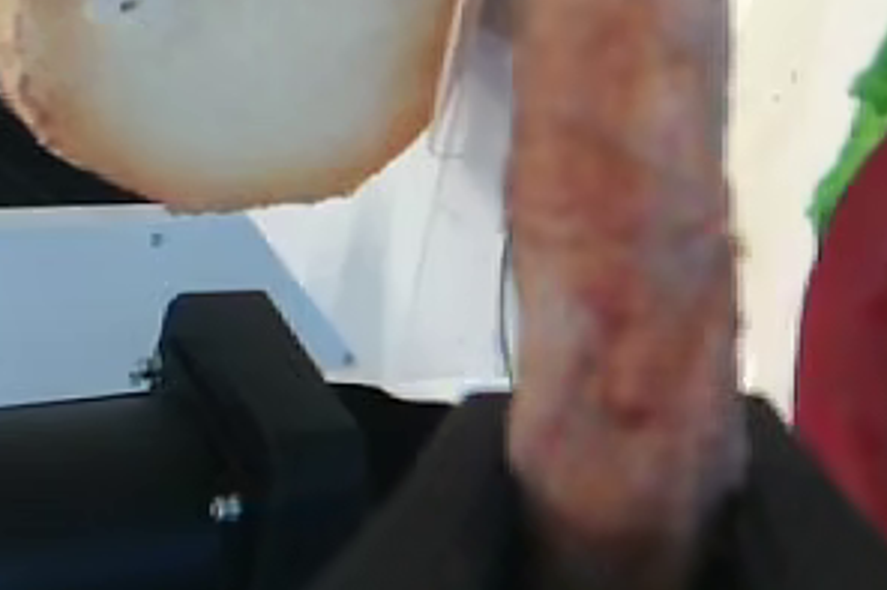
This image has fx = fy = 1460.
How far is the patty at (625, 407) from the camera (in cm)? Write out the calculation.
Real size ≈ 1.6 cm
Endpoints: (510, 407), (741, 407)
Size in the image = 741 − 510 = 231 px
Depth = focal length × real size / size in the image = 1460 × 1.6 / 231 = 10.1 cm
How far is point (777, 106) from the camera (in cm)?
23.8
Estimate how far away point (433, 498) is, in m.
0.098
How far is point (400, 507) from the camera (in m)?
0.097
